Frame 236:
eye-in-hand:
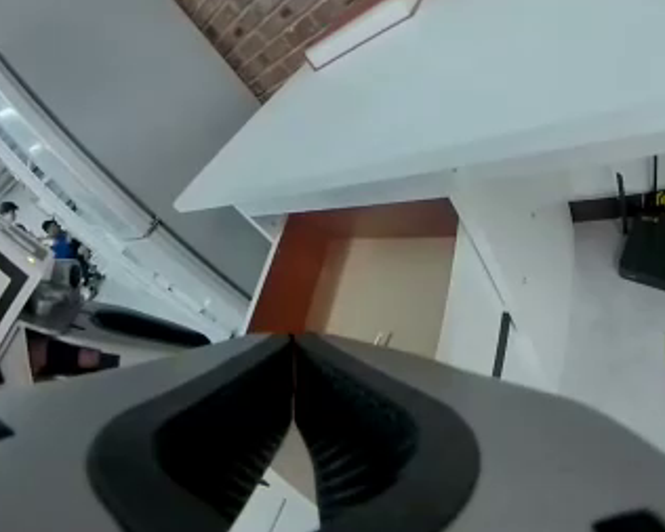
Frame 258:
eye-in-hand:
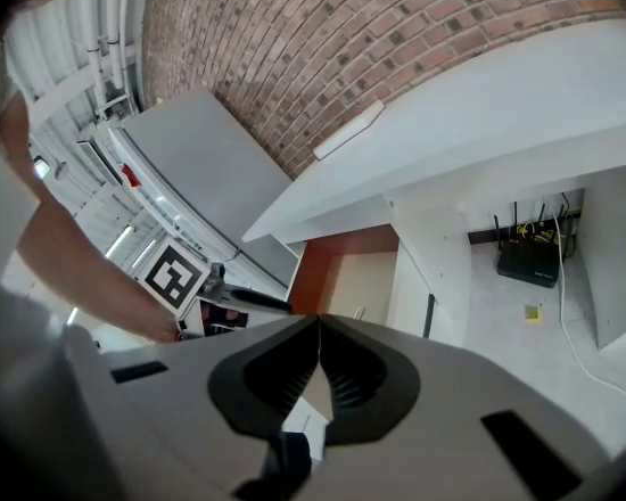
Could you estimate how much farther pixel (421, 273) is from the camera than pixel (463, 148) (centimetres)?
20
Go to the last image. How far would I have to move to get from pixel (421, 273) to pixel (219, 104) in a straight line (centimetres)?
117
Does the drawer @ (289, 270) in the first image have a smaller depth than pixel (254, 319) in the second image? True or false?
false
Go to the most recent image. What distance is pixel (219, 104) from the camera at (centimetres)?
69
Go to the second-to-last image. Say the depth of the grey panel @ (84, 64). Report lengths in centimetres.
52
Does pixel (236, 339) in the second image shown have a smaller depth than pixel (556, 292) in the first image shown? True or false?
true
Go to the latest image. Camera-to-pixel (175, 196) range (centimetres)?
59
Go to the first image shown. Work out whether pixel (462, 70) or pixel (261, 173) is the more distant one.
pixel (261, 173)
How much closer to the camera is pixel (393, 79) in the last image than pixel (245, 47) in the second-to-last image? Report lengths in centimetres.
42
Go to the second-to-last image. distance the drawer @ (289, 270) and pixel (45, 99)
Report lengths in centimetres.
66
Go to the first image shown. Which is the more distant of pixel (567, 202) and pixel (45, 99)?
pixel (567, 202)
